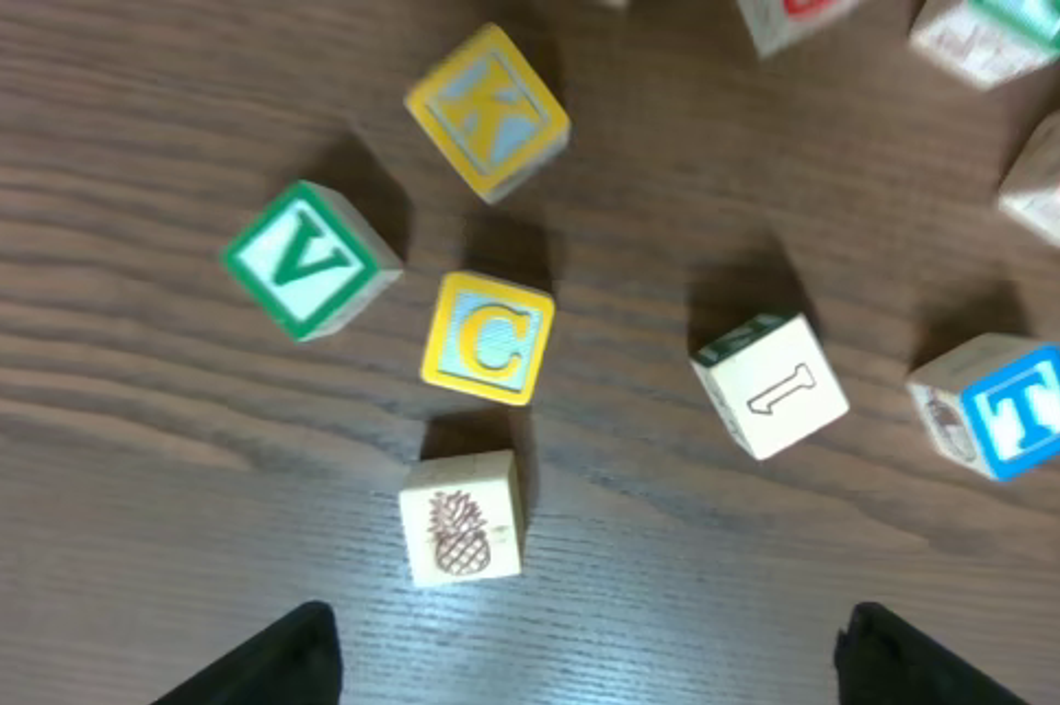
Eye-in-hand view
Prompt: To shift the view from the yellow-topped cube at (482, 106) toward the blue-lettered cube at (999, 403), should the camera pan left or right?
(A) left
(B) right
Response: B

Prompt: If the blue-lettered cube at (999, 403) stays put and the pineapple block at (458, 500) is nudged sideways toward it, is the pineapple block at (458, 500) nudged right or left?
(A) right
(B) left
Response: A

